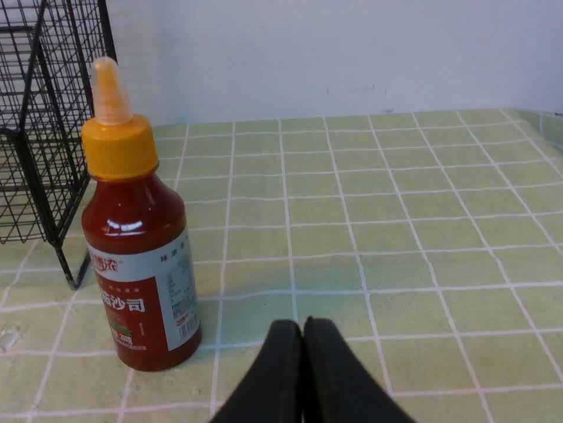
(1) How far does the bottle lie from the point of view of this shot? Use inches. No need to be exact. Leave out the unit.
Solution: 10
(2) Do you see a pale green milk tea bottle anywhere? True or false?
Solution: false
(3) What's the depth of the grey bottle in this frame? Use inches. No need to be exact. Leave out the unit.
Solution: not in view
(4) Identify the one closer to the camera: the point at 396,325 or the point at 189,192.
Solution: point at 396,325
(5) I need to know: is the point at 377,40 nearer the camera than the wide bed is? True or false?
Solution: not visible
